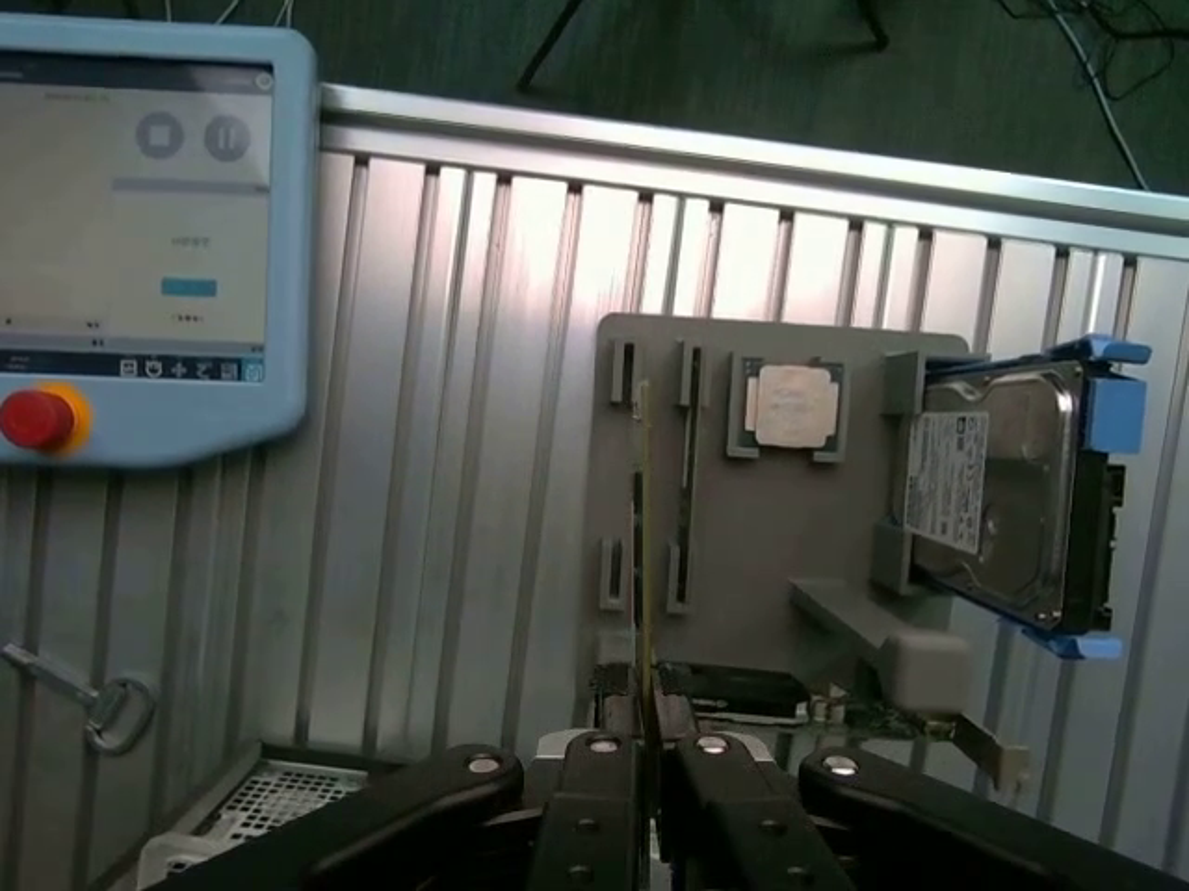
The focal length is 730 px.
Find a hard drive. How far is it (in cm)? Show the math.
Pixel: (1013, 492)
Edges: (997, 610), (1037, 357)
Span in pixels = √((1037 - 997)² + (610 - 357)²) = 256 px
True span ≈ 10.2 cm
Distance = focal length × true span / span in pixels = 730 × 10.2 / 256 = 29.1 cm
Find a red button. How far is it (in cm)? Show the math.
Pixel: (34, 418)
Edges: (38, 390), (38, 450)
Span in pixels = 450 - 390 = 60 px
True span ≈ 2.9 cm
Distance = focal length × true span / span in pixels = 730 × 2.9 / 60 = 35.3 cm
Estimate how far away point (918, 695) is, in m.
0.270
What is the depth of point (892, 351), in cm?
40.0
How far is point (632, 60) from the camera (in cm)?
117.7
